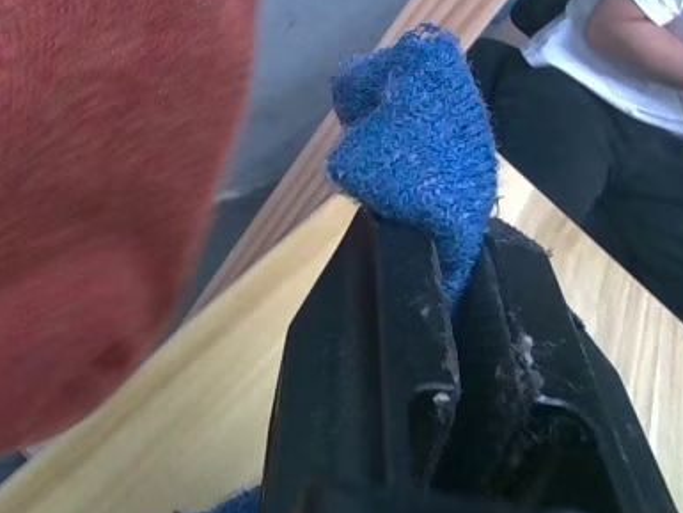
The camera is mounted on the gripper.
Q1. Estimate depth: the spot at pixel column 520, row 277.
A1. 76 millimetres

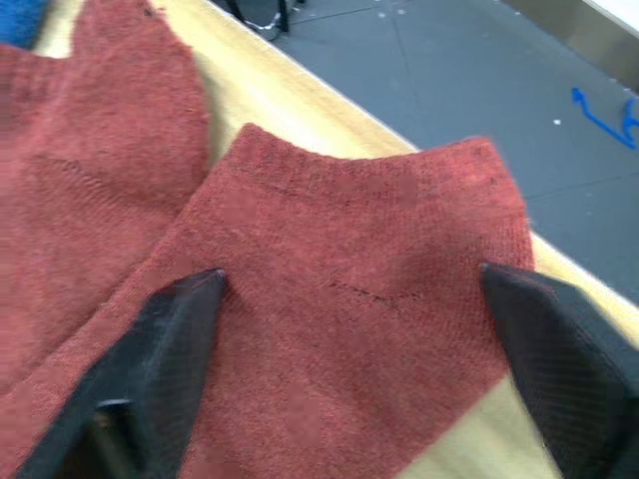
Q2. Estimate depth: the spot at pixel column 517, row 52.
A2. 860 millimetres

